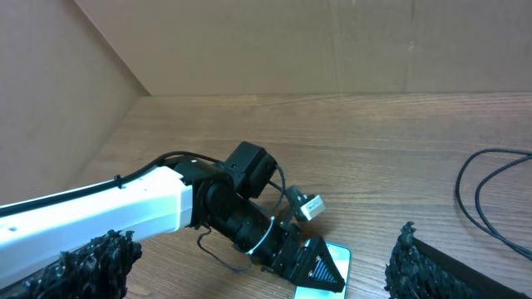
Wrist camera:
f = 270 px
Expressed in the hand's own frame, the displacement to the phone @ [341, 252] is twelve centimetres to the right, twenty-seven centimetres down and twenty-six centimetres forward.
